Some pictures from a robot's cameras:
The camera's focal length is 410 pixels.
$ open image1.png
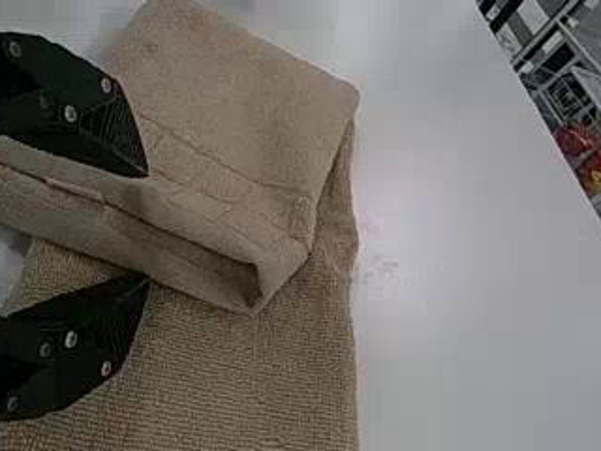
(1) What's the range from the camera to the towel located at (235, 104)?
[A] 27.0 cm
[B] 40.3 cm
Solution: [A] 27.0 cm
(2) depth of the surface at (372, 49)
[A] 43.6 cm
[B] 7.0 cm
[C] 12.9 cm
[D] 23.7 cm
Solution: [A] 43.6 cm
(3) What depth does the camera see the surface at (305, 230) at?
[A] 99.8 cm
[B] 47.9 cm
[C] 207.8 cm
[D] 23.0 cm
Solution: [D] 23.0 cm
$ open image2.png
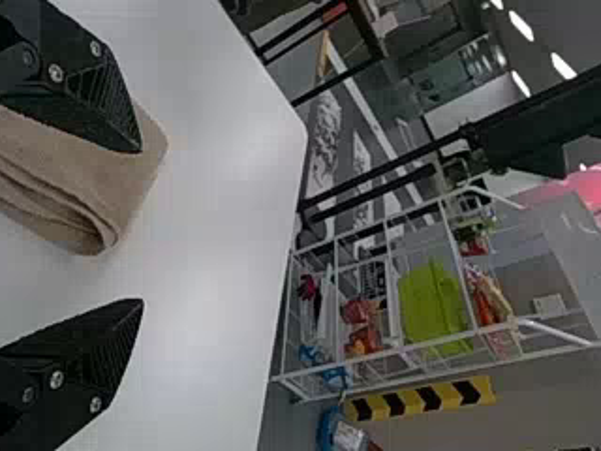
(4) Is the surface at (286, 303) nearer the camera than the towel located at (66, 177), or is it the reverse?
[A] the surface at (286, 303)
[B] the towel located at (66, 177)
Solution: [B] the towel located at (66, 177)
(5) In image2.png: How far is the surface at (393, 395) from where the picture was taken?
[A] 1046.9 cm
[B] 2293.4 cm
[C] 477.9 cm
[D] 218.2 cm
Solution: [D] 218.2 cm
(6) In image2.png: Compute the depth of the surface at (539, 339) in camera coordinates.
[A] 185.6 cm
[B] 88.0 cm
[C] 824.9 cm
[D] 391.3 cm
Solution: [A] 185.6 cm
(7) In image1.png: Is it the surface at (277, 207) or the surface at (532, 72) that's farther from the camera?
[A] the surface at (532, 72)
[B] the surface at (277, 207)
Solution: [A] the surface at (532, 72)
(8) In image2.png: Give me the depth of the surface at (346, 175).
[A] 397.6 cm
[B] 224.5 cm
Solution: [A] 397.6 cm
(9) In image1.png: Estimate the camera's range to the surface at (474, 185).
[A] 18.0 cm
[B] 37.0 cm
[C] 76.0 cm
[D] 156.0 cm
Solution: [B] 37.0 cm
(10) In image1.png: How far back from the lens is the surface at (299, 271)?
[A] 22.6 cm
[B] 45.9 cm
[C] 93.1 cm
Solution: [A] 22.6 cm
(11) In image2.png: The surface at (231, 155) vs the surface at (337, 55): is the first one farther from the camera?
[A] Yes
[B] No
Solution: [B] No
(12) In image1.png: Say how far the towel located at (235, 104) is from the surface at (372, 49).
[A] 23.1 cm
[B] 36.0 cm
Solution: [A] 23.1 cm
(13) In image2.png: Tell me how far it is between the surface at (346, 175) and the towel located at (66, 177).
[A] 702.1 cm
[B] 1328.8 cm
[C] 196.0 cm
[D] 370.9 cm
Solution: [D] 370.9 cm
